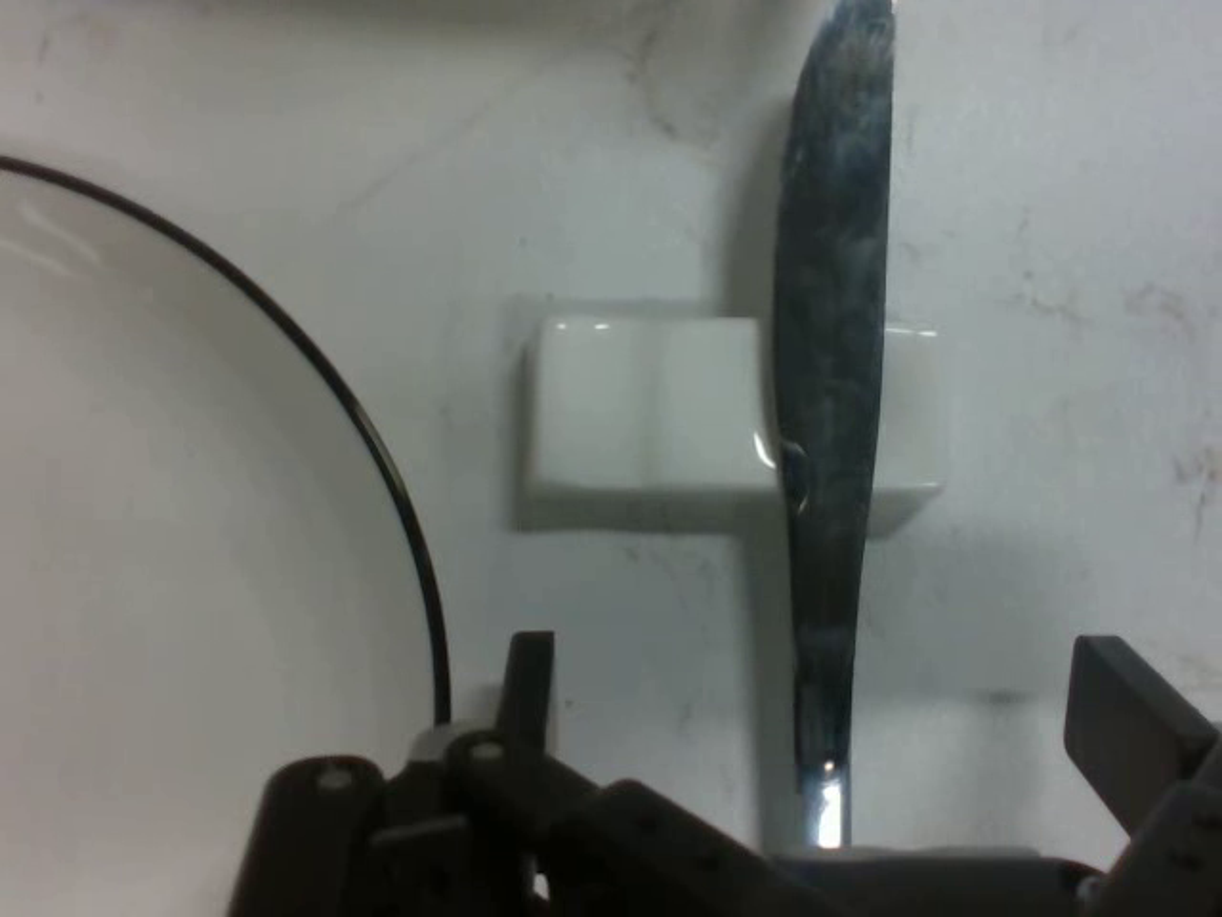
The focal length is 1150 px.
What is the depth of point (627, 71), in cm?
21.7
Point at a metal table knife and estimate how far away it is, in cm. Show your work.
Location: (829, 295)
Edge pixels: (778, 420), (878, 424)
Apparent size = sqrt((878 - 778)^2 + (424 - 420)^2) = 100 px
Physical size ≈ 1.6 cm
Depth = focal length * physical size / apparent size = 1150 * 1.6 / 100 = 18.4 cm
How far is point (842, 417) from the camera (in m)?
0.19
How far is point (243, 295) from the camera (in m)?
0.20
